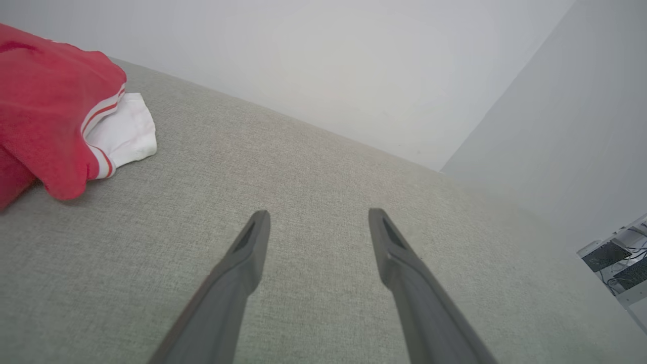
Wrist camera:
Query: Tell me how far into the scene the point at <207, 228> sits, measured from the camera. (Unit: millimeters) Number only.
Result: 201
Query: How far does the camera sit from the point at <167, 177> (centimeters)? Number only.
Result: 22.3
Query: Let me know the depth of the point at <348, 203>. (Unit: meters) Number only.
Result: 0.282
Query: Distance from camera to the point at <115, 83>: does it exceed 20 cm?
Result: Yes.
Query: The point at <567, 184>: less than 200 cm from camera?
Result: Yes.
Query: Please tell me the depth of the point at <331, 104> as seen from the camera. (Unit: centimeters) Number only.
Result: 62.4
